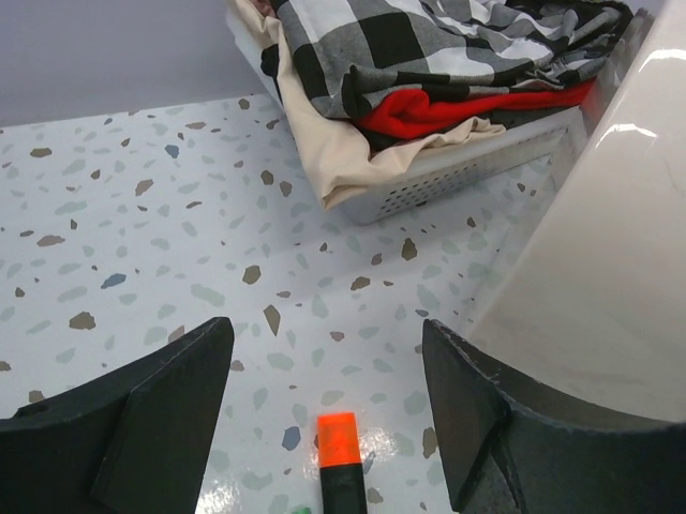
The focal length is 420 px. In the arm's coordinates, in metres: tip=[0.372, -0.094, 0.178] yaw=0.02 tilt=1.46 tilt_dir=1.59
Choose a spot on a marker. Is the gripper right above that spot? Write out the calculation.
Marker: at (341, 475)
Spot straight below the gripper: (321, 433)
Offset right in the image ≈ 0.013 m
Offset up in the image ≈ -0.025 m
Image right, in the arm's axes = (cos(yaw), sin(yaw)) = (cos(0.02), sin(0.02)) = (1.000, 0.020)
Image up, in the arm's axes = (-sin(yaw), cos(yaw)) = (-0.020, 1.000)
Move = offset right × image right + offset up × image up = 0.013 × (1.000, 0.020) + (-0.025) × (-0.020, 1.000) = (0.013, -0.025) m
Goal = tip + move = (0.372, -0.094) + (0.013, -0.025) = (0.385, -0.119) m
Distance to move = √(0.013² + (-0.025)²) = 0.028 m
Lined up (within 0.02 m)? 0.028 ≥ 0.02, so no
